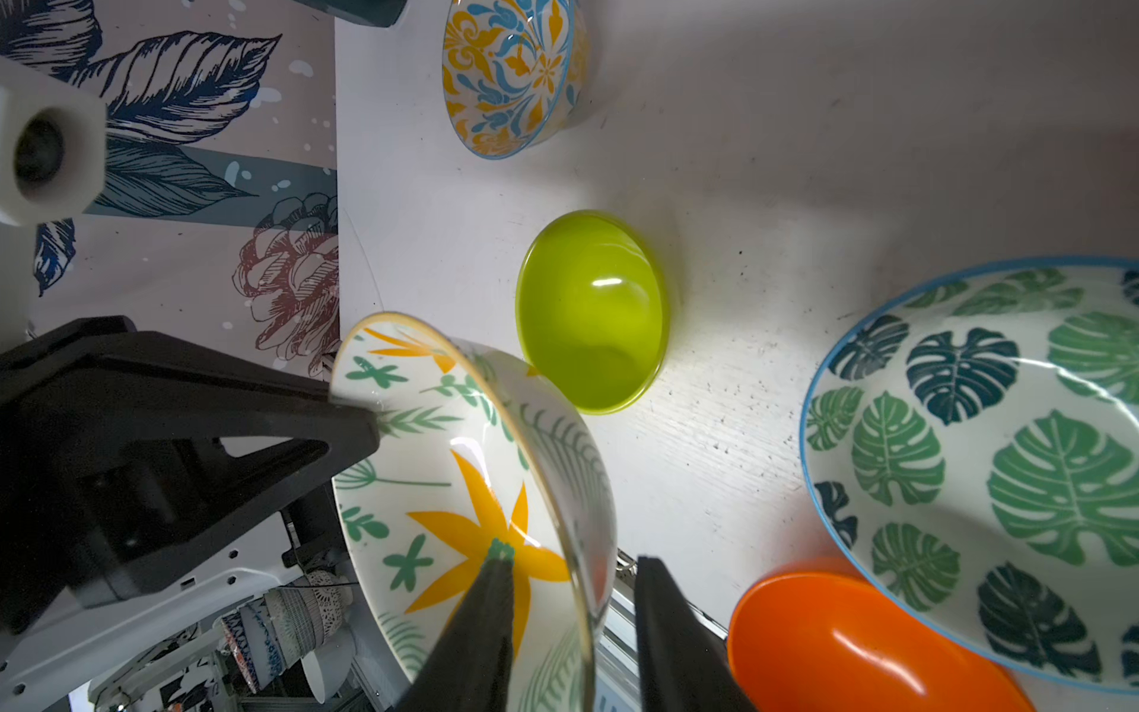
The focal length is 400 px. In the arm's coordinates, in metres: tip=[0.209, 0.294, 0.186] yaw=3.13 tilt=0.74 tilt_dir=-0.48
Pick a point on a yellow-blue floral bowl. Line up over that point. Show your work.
Yellow-blue floral bowl: at (512, 75)
Spot straight below the gripper: (767, 410)
Error right in the picture ≈ -0.186 m
Error up in the picture ≈ 0.211 m
Picture right, in the arm's axes = (cos(yaw), sin(yaw)) = (cos(3.13), sin(3.13)) = (-1.000, 0.012)
Picture up, in the arm's axes = (-sin(yaw), cos(yaw)) = (-0.012, -1.000)
Move = error right × picture right + error up × picture up = -0.186 × (-1.000, 0.012) + 0.211 × (-0.012, -1.000) = (0.183, -0.213) m
Target = tip + move = (0.209, 0.294) + (0.183, -0.213) = (0.392, 0.081) m
Distance to move = √(0.183² + (-0.213)²) = 0.281 m
Lined up to begin with (within 0.02 m)? 0.281 ≥ 0.02, so no
